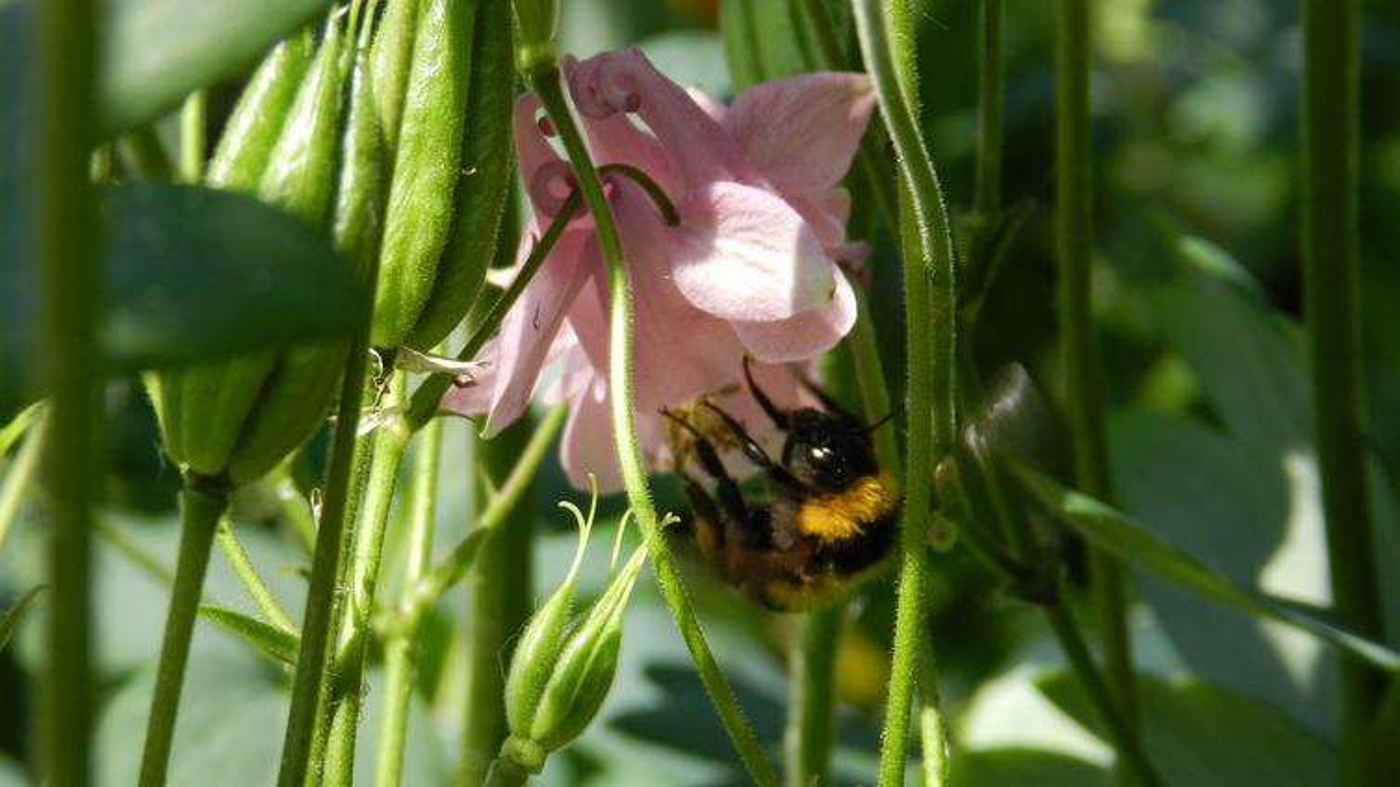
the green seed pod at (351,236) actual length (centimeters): 2.4
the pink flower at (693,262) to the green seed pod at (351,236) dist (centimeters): 4.3
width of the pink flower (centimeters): 3.4
